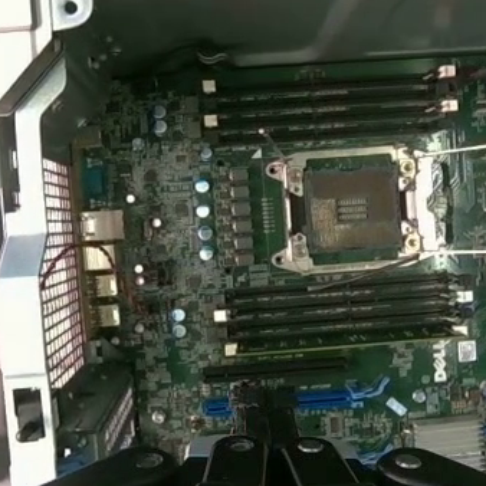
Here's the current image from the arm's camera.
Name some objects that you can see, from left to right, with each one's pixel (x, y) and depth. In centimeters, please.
black RAM slot: [245, 324]; 34.5 cm
black RAM slot: [268, 109]; 34.4 cm
black RAM slot: [278, 368]; 35.1 cm
black RAM slot: [315, 118]; 34.7 cm
black RAM slot: [324, 299]; 35.1 cm
blue PCIe slot: [327, 399]; 35.1 cm
black RAM slot: [360, 291]; 35.2 cm
black RAM slot: [390, 130]; 34.9 cm
black RAM slot: [401, 279]; 35.1 cm
black RAM slot: [416, 84]; 34.6 cm
black RAM slot: [442, 318]; 34.9 cm

